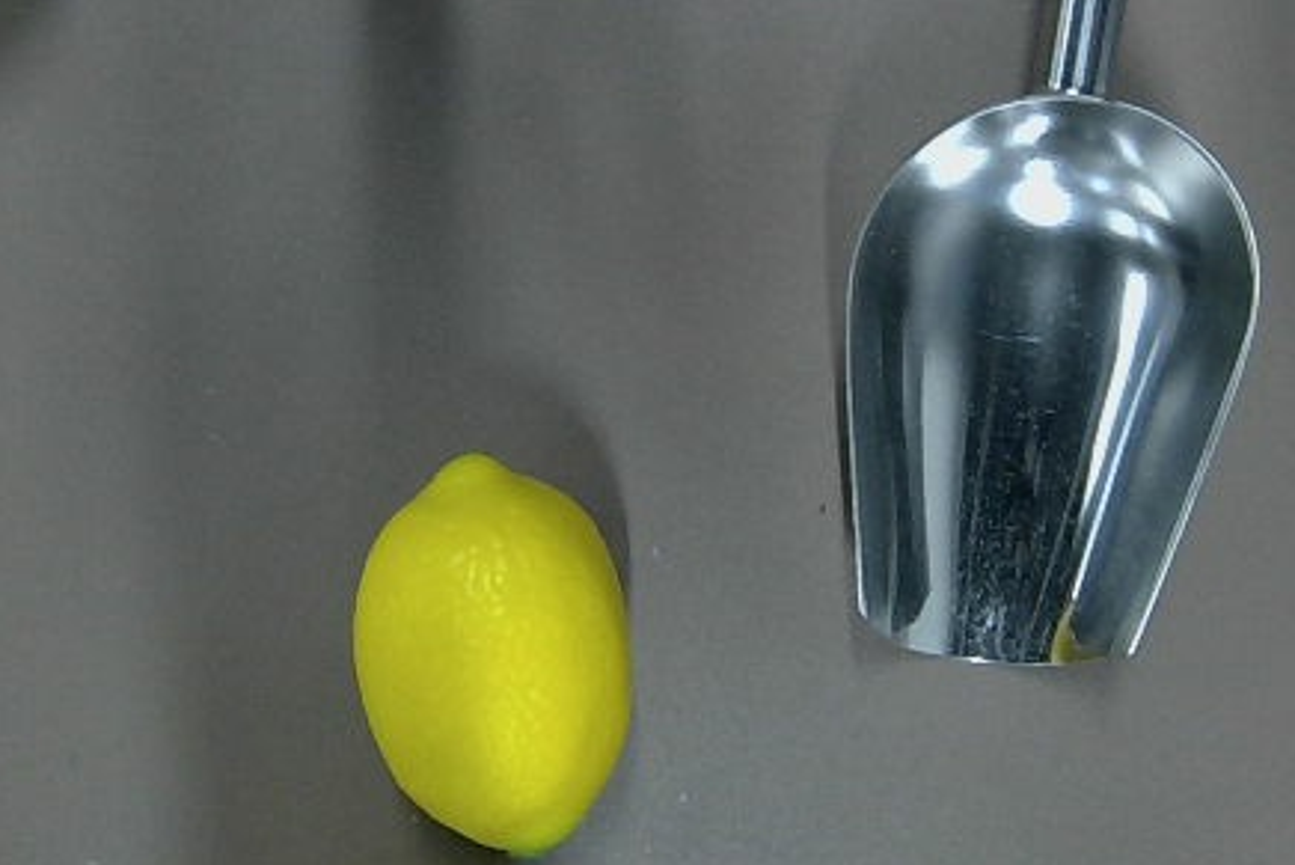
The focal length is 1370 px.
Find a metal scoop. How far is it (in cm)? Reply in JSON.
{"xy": [1052, 266], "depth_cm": 33.3}
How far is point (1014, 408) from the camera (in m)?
0.338
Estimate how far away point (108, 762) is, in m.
0.360
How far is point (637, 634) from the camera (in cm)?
36.1
